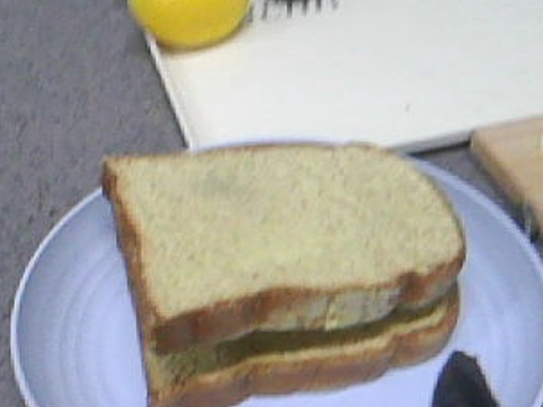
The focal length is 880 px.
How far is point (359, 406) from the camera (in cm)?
35.7
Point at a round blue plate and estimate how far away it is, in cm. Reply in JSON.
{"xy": [77, 361], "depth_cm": 37.5}
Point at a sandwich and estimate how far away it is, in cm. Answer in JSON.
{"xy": [287, 275], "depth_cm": 33.3}
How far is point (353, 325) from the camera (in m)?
0.358
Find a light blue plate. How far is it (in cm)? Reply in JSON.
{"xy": [88, 395], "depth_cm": 36.2}
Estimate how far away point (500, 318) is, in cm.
37.5
